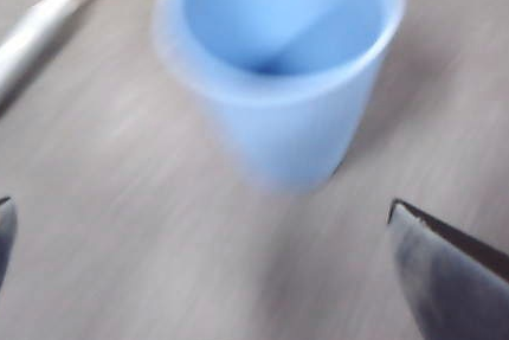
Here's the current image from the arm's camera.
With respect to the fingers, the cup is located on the right.
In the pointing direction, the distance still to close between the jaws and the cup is 131mm.
